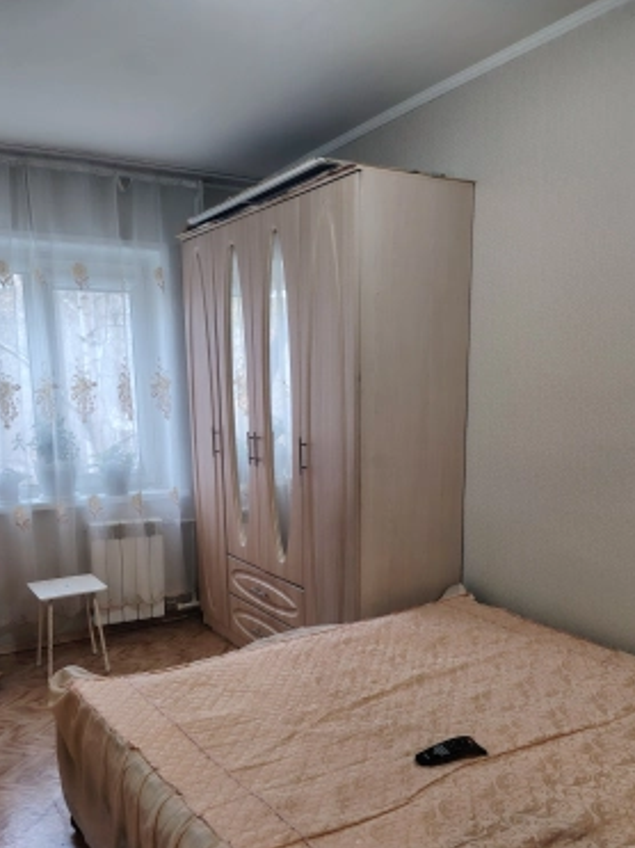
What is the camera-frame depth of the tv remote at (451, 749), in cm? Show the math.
Edge pixels: (414, 760), (483, 746)
Real size across the view: about 17.1 cm
Size in pixels = sqrt((483 - 414)^2 + (760 - 746)^2) = 70 px
Focal length: about 740 px
Distance = focal length * real size / size in pixels = 740 * 17.1 / 70 = 180.8 cm
